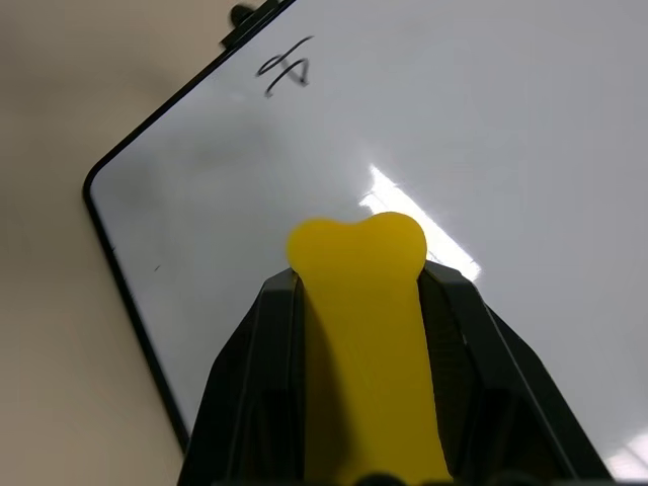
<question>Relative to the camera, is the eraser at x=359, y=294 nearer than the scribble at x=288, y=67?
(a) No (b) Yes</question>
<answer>(b)</answer>
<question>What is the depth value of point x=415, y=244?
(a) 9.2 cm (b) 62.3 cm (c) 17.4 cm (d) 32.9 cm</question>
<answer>(a)</answer>
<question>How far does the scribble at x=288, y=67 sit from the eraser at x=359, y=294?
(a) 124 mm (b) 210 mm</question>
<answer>(a)</answer>
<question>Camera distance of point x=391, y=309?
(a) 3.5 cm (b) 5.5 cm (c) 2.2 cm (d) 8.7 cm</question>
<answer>(d)</answer>
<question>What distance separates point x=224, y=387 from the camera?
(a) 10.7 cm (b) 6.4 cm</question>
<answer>(b)</answer>
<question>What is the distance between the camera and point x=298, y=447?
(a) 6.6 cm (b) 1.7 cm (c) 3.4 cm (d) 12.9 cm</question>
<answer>(a)</answer>
